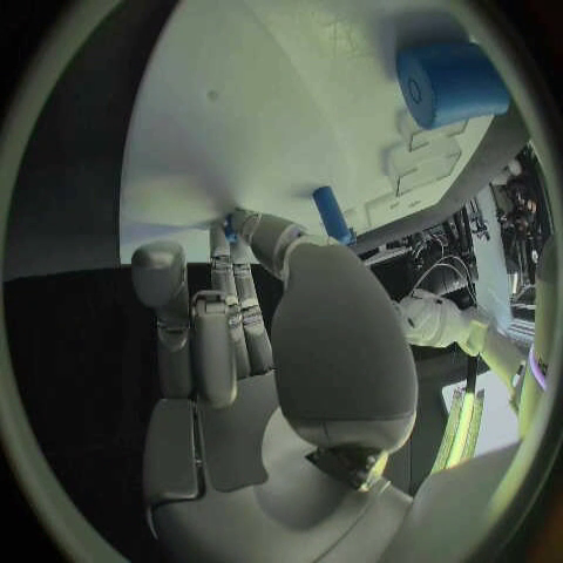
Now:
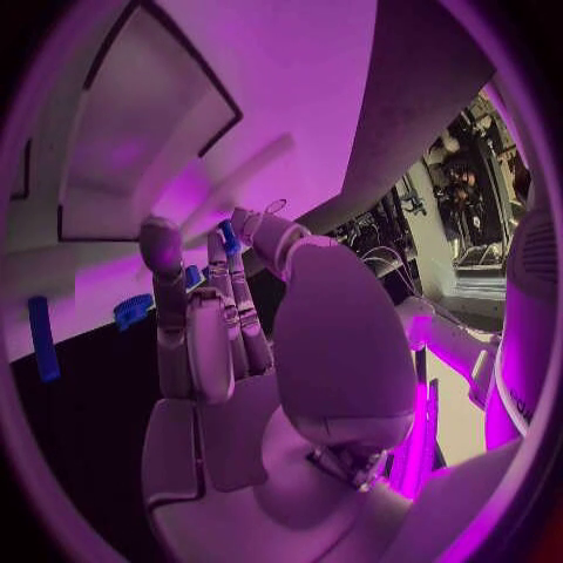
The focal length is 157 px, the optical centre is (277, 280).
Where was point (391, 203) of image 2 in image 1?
[461, 220]
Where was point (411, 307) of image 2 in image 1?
[470, 316]
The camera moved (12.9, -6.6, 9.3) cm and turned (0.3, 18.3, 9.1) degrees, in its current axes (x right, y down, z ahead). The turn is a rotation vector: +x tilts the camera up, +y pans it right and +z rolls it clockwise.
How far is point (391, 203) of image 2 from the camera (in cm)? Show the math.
In image 1: (461, 220)
Lens distortion: too large to triangulate
Estimated depth ≈ 44.8 cm
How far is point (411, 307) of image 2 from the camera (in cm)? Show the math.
In image 1: (470, 316)
Lens distortion: too large to triangulate
Estimated depth ≈ 35.1 cm
